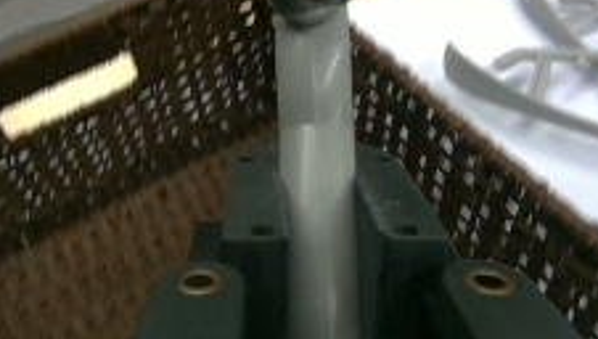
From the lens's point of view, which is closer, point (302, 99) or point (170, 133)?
point (302, 99)

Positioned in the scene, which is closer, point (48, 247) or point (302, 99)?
point (302, 99)

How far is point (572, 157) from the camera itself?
38.5cm

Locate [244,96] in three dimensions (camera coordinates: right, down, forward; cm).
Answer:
(-3.7, -5.0, 38.9)

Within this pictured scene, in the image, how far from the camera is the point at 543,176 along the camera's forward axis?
0.38 metres

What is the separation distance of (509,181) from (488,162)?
11 mm

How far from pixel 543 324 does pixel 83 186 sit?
1.084 feet

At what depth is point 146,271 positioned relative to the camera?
32.7 centimetres

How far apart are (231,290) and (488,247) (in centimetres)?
21.4

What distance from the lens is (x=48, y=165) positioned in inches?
12.91

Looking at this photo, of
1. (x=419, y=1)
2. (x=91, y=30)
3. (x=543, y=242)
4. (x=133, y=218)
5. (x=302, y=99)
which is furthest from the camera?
(x=419, y=1)

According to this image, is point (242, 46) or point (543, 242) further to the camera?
point (242, 46)

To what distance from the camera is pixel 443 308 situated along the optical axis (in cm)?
7.2

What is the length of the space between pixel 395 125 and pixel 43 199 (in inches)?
8.40

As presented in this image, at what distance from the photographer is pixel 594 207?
0.36m

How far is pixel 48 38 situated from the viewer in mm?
286

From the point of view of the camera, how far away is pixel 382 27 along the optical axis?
0.47 m

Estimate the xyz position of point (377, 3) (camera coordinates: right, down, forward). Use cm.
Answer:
(6.6, -14.2, 49.4)

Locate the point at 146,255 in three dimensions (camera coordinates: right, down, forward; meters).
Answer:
(-0.090, 0.050, 0.334)

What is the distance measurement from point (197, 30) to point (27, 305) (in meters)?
0.18

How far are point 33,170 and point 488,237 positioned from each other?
24.7 centimetres

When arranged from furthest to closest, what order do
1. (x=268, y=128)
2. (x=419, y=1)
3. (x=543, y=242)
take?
(x=419, y=1)
(x=268, y=128)
(x=543, y=242)

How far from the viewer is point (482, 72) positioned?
393mm
